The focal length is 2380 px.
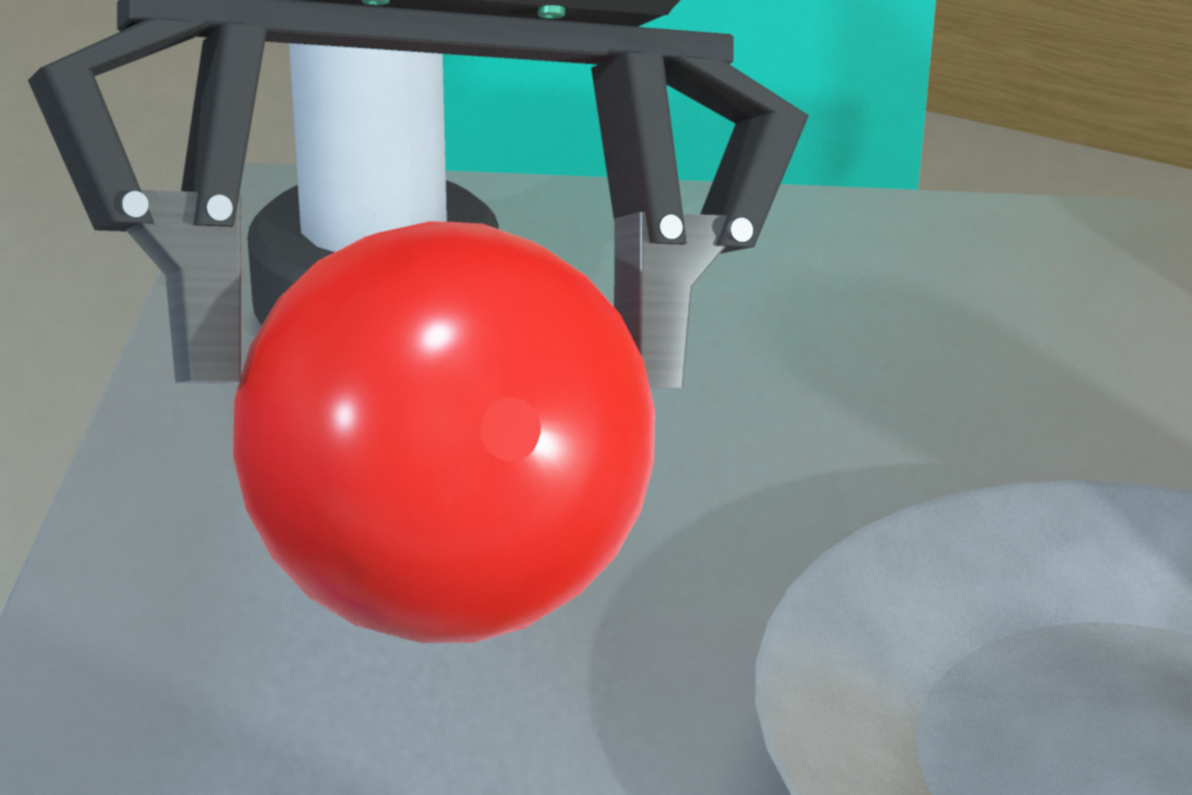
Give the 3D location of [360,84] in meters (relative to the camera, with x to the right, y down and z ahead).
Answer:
(-0.079, -0.105, 0.795)

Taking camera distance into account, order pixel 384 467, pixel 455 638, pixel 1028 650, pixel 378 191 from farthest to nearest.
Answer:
1. pixel 378 191
2. pixel 1028 650
3. pixel 455 638
4. pixel 384 467

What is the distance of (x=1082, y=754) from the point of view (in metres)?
0.657

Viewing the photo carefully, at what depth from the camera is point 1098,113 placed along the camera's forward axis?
3072mm

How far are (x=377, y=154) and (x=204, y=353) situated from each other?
1.285 feet

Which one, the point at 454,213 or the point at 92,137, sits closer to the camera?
the point at 92,137

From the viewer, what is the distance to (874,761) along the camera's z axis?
64.6cm

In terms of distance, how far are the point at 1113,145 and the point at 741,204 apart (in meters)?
2.714

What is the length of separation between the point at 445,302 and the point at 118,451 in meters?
0.399

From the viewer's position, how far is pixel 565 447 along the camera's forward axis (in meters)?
0.414

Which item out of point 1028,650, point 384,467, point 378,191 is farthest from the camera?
point 378,191

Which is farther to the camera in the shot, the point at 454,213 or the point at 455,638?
the point at 454,213

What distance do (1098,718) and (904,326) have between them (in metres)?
0.226

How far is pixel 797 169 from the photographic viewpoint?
6.906 feet

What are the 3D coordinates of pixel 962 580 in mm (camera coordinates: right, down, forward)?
(110, 55, 711)

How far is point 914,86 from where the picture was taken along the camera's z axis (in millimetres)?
2054

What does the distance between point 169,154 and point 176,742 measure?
2.464m

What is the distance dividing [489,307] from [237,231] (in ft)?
0.164

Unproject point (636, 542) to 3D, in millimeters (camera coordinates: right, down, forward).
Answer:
(13, 46, 747)

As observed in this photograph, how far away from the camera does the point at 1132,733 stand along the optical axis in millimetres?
665

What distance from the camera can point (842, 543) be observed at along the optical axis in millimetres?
706

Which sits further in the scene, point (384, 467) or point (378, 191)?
point (378, 191)

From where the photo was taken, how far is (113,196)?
1.368 feet
